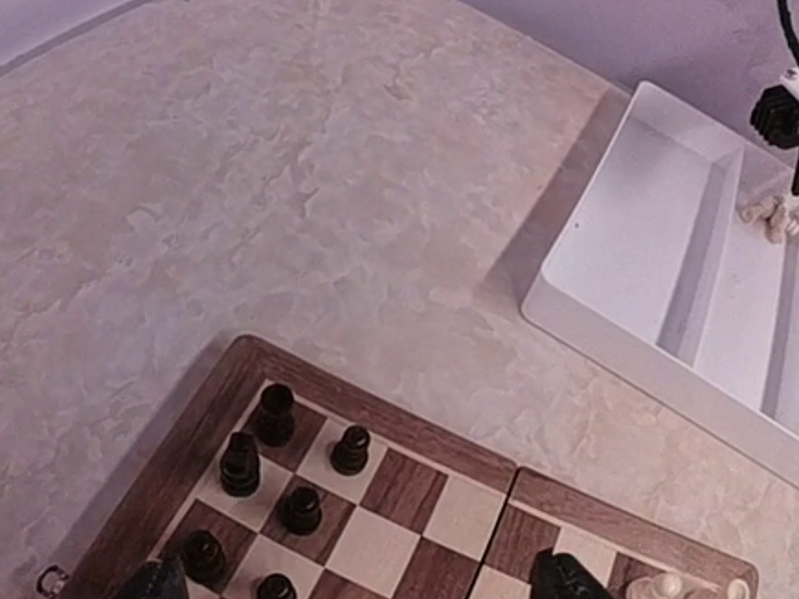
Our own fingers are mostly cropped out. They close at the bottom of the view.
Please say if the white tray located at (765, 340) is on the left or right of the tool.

right

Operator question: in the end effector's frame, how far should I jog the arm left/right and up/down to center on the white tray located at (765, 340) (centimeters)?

right 28.0 / down 12.0

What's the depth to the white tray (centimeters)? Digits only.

37.4

